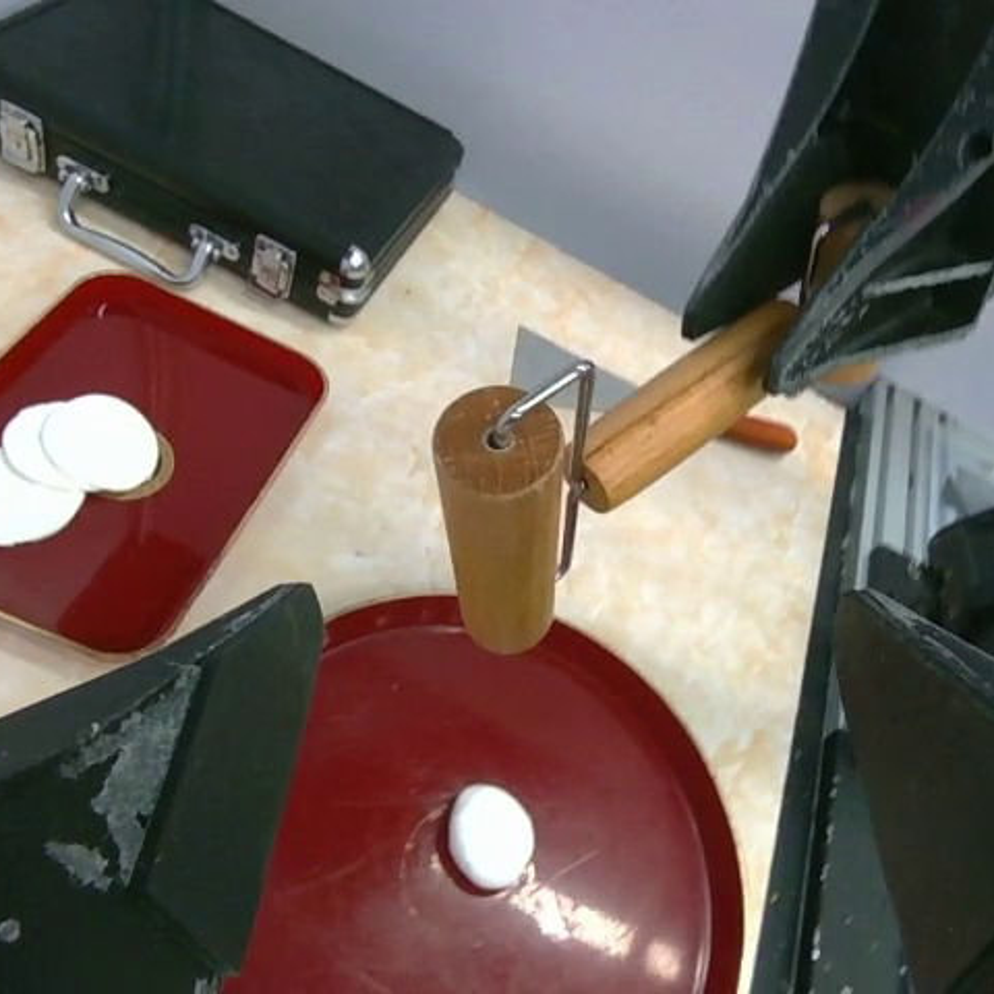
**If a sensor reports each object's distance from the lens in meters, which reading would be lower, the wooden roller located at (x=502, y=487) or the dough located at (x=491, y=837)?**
the wooden roller

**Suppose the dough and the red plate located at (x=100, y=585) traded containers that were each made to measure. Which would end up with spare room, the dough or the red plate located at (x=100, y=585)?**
the dough

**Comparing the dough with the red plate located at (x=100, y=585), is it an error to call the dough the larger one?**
yes

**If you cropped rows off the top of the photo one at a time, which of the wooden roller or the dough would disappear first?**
the wooden roller

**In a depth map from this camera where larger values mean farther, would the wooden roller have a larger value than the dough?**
no

